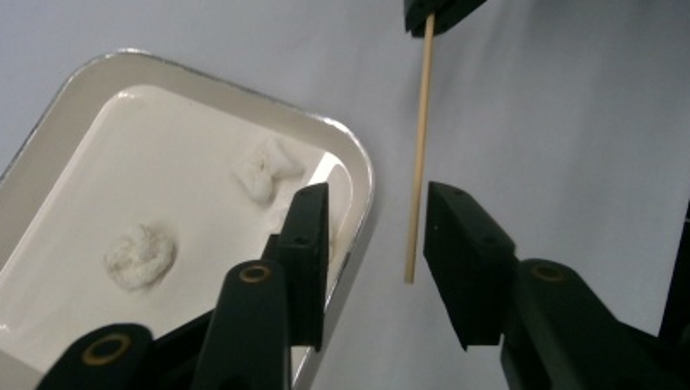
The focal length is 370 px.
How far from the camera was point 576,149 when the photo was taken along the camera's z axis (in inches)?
6.64

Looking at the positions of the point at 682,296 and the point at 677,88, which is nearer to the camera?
the point at 682,296

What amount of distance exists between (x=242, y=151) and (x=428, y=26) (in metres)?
0.096

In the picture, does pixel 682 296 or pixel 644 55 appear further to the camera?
pixel 644 55

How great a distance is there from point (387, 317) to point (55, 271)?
0.487 ft

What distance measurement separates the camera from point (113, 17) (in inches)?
7.74

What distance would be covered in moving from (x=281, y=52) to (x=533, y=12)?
0.128 m

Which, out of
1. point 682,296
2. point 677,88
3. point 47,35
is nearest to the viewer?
point 682,296

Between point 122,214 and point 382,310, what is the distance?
12.5cm

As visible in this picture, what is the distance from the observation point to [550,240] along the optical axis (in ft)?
0.525

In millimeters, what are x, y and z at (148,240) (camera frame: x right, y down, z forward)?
(-82, 19, 153)

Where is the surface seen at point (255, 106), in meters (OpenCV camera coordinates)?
(-0.040, -0.040, 0.166)

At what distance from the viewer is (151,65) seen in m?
0.171

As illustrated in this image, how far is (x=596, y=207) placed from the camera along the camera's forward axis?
0.162 meters

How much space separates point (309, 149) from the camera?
171 mm

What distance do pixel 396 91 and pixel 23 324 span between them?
0.197m

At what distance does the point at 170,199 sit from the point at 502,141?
15.5 cm

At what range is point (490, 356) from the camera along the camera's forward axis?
150 mm

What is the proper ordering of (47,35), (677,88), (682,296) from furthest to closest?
1. (47,35)
2. (677,88)
3. (682,296)

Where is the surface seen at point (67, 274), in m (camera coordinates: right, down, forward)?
(-0.124, 0.035, 0.162)

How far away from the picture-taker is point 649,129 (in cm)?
16.9

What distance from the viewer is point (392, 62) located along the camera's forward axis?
183mm

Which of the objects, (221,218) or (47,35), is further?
(47,35)
